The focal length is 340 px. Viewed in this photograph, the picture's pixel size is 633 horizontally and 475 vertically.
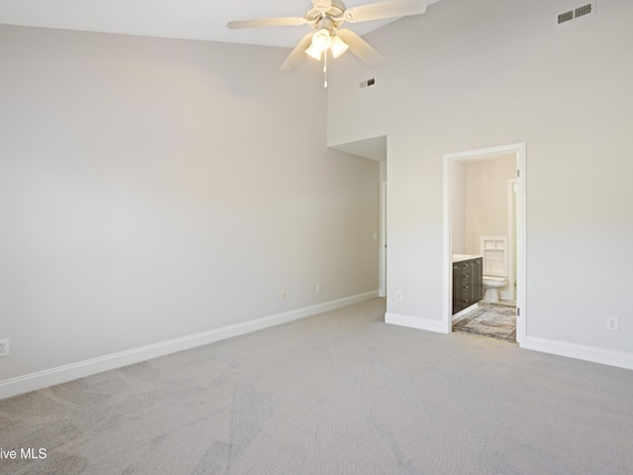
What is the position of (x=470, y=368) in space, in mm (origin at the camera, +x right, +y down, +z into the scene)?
(1330, 1143, 3018)

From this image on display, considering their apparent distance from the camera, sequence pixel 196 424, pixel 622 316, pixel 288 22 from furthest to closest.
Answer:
pixel 622 316 > pixel 288 22 > pixel 196 424

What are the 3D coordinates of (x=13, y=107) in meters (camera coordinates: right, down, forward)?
(-2.24, -0.96, 2.42)

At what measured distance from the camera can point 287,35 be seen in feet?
12.4

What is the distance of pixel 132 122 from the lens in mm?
3037

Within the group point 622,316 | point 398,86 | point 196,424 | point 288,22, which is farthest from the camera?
point 398,86

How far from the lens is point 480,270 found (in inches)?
217

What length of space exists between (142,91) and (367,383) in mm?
3239

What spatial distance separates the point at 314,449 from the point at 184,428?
2.65 ft

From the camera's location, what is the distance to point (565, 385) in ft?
8.84

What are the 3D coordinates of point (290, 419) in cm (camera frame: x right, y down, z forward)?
(-17, 115, 215)

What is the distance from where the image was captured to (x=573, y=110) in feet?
10.7

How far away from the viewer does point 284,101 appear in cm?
440

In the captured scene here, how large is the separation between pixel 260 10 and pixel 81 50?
1600 mm

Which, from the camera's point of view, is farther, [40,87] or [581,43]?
[581,43]

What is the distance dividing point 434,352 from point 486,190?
4.11 metres

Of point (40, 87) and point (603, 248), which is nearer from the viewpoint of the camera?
point (40, 87)

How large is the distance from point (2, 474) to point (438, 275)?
3938 mm

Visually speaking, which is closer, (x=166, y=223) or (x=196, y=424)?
(x=196, y=424)

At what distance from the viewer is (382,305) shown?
547 centimetres

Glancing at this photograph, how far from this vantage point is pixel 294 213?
4.58m

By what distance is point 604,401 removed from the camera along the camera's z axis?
8.03ft

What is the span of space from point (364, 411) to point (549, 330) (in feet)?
7.38
